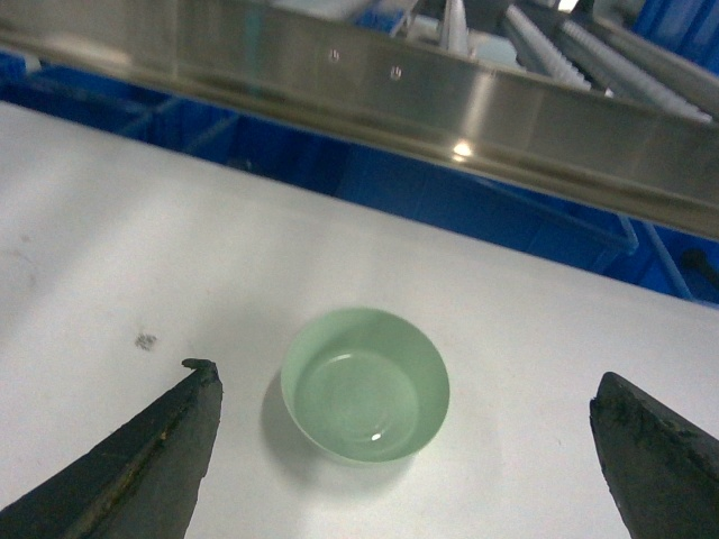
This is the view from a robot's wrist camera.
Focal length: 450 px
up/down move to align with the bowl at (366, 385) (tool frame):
down: 18 cm
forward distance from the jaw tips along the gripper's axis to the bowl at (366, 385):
19 cm
